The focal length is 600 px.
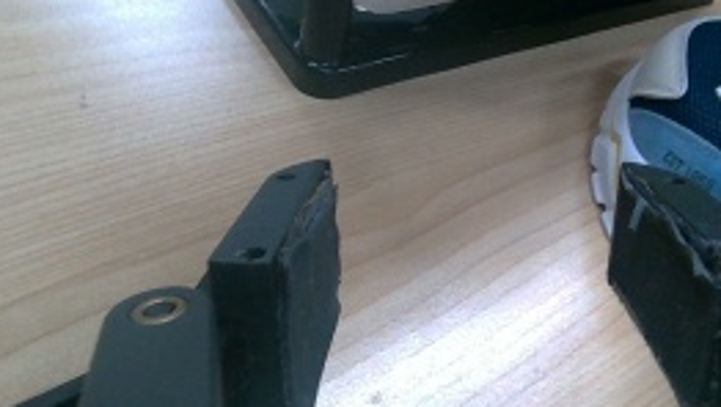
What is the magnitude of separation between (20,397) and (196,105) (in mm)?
107

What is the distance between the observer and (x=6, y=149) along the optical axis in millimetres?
195

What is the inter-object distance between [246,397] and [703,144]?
0.157 m

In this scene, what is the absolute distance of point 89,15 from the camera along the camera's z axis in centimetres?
23.9

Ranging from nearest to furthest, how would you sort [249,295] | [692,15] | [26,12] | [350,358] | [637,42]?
[249,295], [350,358], [26,12], [637,42], [692,15]

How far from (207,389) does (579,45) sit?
0.264 meters

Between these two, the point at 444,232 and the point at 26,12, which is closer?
the point at 444,232

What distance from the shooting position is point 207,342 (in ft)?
0.229

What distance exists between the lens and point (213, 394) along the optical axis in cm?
6.2

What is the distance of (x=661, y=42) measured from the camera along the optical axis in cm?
21.6

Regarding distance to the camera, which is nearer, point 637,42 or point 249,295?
point 249,295

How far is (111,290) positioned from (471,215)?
111 mm

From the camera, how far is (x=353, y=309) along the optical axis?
0.571 ft

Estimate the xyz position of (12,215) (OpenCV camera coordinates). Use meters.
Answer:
(-0.096, 0.004, 0.180)

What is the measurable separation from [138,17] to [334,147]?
0.315 ft

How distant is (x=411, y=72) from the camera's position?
0.787 ft

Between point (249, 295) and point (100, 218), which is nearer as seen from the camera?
point (249, 295)

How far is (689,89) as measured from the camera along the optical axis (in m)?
0.192

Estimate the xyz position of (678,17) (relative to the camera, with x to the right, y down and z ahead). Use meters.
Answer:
(0.174, -0.102, 0.309)

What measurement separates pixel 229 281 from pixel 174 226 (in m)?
0.112

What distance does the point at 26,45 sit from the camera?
225mm

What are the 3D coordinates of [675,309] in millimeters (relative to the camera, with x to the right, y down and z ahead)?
(47, 16, 83)

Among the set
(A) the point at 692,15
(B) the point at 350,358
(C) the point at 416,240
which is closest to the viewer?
(B) the point at 350,358
